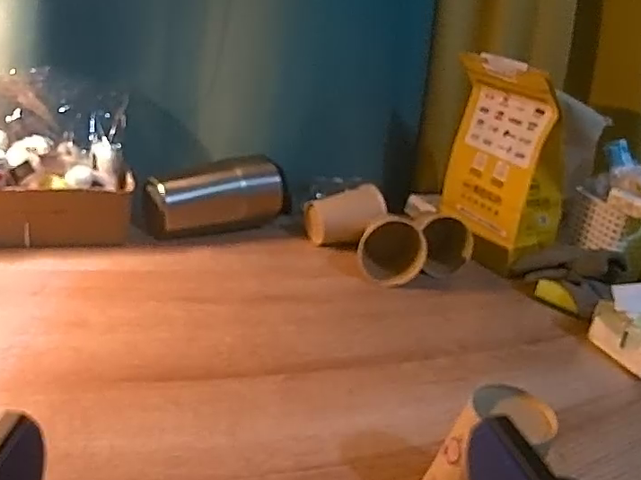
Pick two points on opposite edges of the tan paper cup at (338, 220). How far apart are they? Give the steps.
True size: about 10.1 cm
Opposite edges: (306, 231), (386, 205)
Apparent size = sqrt((386 - 306)^2 + (231 - 205)^2) = 84 px
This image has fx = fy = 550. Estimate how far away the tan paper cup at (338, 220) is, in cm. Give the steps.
Distance = focal length * true size / apparent size = 550 * 10.1 / 84 = 66.1 cm
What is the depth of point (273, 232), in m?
0.687
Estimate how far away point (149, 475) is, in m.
0.304
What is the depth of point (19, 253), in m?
0.533
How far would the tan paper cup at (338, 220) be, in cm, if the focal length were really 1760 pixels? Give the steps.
Distance = focal length * true size / apparent size = 1760 * 10.1 / 84 = 211.6 cm
